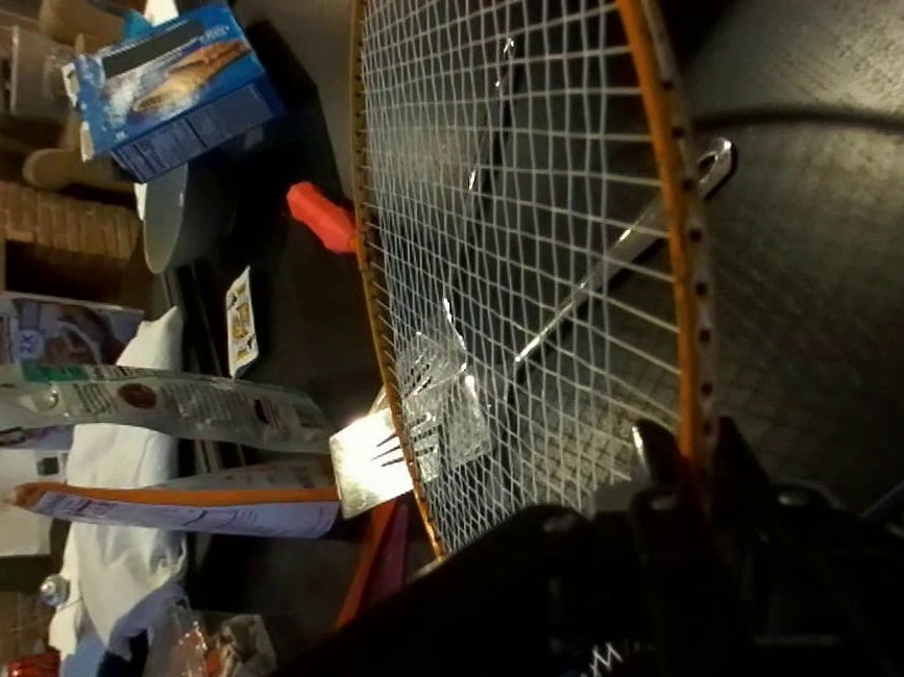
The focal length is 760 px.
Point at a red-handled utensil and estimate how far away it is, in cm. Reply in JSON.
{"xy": [322, 215], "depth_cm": 57.8}
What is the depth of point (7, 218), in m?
4.156
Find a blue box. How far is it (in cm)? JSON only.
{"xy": [176, 88], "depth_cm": 69.3}
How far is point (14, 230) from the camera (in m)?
4.123
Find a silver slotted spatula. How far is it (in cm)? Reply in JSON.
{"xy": [368, 466], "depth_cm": 45.4}
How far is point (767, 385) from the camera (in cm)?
28.8
